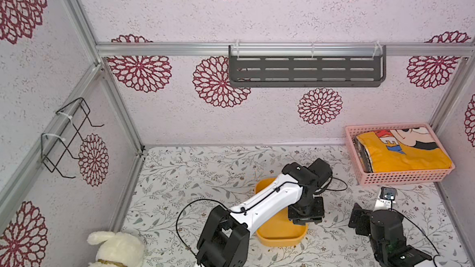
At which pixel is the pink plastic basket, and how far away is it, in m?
(364, 178), 1.070 m
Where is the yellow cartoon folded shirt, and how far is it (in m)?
(399, 150), 1.121 m
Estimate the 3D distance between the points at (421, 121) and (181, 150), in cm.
96.9
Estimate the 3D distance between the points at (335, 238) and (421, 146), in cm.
50.8
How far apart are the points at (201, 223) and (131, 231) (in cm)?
23.0
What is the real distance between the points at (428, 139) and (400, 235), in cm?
66.2
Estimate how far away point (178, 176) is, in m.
1.150
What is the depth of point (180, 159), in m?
1.200
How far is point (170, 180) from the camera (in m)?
1.136
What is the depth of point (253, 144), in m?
1.264
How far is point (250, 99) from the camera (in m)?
1.127
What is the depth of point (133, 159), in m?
1.268
